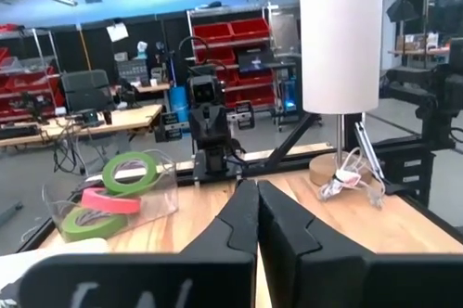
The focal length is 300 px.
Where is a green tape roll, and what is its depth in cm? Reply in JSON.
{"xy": [123, 190], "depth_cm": 63.9}
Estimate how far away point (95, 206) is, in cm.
59.5
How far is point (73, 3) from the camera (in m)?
4.575
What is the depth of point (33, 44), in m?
4.470
